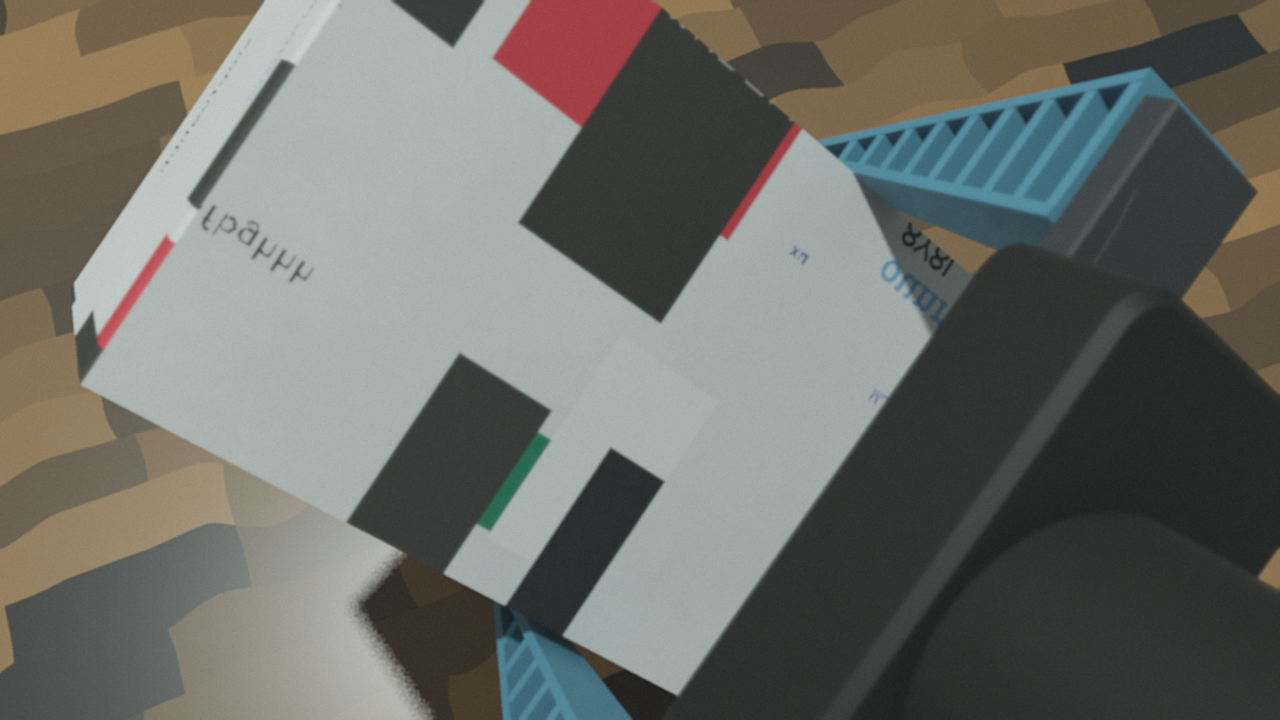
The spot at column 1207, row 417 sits 0.139m from the camera.
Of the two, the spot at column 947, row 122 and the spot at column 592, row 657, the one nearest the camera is the spot at column 947, row 122.
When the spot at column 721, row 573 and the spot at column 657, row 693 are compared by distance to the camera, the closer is the spot at column 721, row 573.
